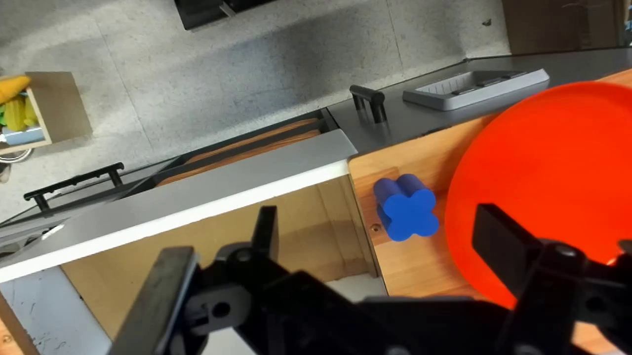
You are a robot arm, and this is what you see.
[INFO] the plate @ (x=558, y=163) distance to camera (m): 0.297
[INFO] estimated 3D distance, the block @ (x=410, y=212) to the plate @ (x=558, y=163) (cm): 14.0
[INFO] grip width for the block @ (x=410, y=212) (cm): 4.6
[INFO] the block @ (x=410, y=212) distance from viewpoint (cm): 26.2
